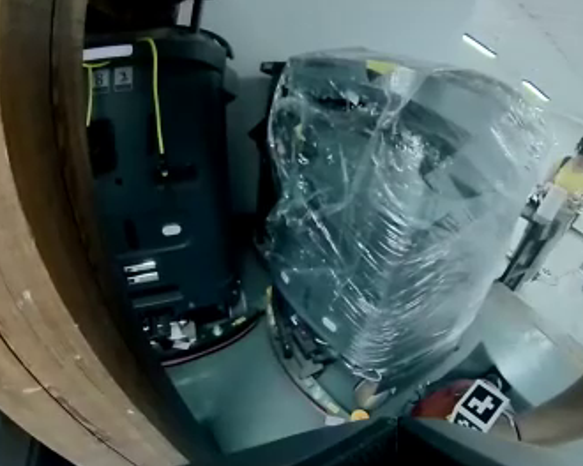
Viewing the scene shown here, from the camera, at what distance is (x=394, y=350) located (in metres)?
0.64

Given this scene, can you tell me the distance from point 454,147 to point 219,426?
3.557 feet

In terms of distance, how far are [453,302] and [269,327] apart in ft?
2.73

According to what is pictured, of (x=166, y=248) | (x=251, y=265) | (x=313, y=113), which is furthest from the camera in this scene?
(x=251, y=265)

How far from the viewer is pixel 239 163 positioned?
1.56 m

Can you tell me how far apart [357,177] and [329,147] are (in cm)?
9.5

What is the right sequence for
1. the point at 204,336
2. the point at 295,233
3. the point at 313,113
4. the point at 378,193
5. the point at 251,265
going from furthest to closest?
the point at 251,265
the point at 204,336
the point at 295,233
the point at 313,113
the point at 378,193

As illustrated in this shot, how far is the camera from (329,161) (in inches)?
22.38

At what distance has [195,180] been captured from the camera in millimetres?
860

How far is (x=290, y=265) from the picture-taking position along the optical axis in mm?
820

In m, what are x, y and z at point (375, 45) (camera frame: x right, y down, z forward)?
(0.443, -1.259, 1.601)

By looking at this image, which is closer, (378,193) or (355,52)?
(378,193)

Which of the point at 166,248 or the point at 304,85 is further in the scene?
the point at 166,248

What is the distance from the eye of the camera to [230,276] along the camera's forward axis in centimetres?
109.1

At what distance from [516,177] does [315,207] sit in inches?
18.27

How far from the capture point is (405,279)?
0.53 m

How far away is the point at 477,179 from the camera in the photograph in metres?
0.44

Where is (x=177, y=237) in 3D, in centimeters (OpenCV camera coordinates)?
(-36.6, 0.6, 90.9)

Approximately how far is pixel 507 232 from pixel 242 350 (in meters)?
1.09

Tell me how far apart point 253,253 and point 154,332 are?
71.4cm

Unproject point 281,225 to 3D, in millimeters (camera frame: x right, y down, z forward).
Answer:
(-26, -21, 748)

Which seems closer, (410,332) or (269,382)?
(410,332)

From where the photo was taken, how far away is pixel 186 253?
94.4 cm
